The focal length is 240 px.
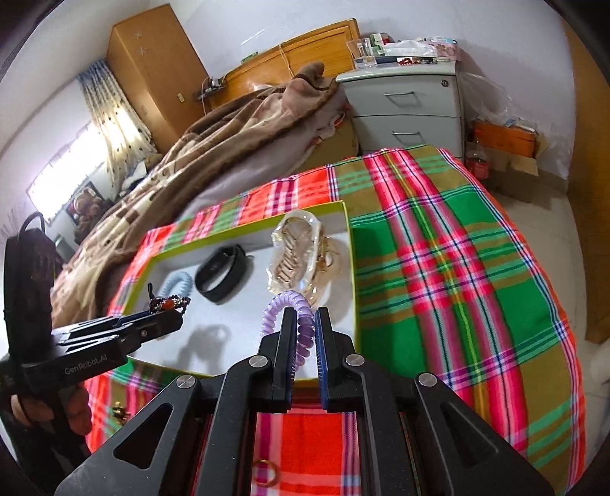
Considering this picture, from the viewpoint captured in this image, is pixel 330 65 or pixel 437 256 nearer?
pixel 437 256

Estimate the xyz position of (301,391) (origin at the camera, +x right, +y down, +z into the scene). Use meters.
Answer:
(-0.001, 0.091, 0.140)

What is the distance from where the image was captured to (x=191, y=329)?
8.26 inches

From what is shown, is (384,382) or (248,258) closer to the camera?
(384,382)

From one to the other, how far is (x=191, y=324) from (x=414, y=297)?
0.21m

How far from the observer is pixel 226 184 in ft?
1.78

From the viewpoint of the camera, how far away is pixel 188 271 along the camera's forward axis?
11.04 inches

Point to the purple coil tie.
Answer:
[305,324]

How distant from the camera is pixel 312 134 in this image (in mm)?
662

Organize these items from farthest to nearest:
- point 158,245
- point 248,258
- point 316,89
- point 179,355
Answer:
1. point 316,89
2. point 158,245
3. point 248,258
4. point 179,355

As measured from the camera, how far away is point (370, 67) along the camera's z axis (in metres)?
0.57

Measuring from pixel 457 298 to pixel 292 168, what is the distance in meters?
0.60

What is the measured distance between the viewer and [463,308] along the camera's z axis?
0.13 metres

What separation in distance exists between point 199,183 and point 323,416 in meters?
0.57

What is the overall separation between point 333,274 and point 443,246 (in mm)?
96

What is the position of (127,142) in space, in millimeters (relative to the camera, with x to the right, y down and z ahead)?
(-1840, -1193, 1734)

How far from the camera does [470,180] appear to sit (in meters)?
0.20

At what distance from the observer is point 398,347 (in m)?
0.14
